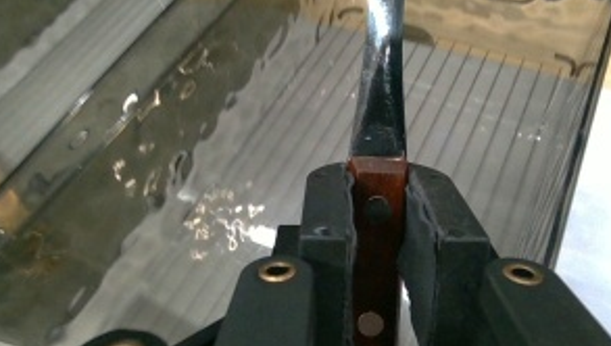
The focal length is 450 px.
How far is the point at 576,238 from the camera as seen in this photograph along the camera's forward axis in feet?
0.638

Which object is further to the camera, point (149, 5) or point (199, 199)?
point (149, 5)

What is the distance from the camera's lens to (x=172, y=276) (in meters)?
0.217

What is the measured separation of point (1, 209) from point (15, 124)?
0.151 m

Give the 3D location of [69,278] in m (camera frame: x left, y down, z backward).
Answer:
(0.089, 0.040, -0.175)

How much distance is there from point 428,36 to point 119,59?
0.175 meters

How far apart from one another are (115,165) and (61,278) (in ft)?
0.149

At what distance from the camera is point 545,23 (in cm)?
23.4

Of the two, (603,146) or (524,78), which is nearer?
(603,146)

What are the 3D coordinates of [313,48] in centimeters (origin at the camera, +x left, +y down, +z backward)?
(-0.6, -7.7, -28.1)

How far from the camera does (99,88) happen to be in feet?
0.602

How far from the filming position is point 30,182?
171mm

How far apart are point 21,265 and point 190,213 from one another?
0.285 ft

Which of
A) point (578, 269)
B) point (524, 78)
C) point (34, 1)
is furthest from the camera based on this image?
point (34, 1)

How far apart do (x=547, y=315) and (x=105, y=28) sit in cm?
34.2

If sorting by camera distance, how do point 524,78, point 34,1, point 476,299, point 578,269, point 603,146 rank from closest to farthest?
point 476,299 → point 578,269 → point 603,146 → point 524,78 → point 34,1

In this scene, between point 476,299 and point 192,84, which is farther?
point 192,84

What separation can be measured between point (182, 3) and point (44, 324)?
5.66 inches

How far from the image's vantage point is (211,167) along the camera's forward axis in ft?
0.764

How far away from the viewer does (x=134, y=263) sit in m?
0.209

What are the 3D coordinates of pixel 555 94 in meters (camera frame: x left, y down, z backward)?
(-0.135, -0.042, -0.235)

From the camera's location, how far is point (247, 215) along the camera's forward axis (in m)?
0.227

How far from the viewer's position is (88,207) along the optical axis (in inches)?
6.70
